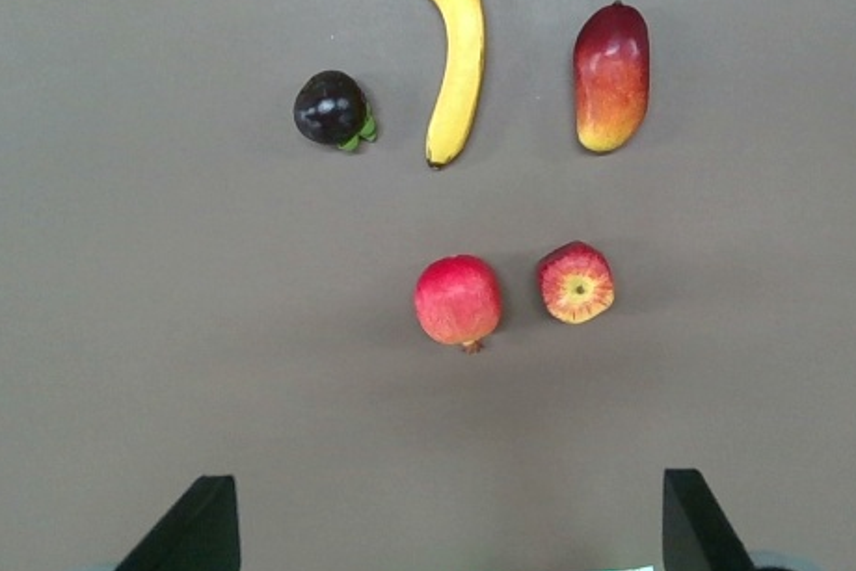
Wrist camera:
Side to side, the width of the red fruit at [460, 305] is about 7.3 cm.
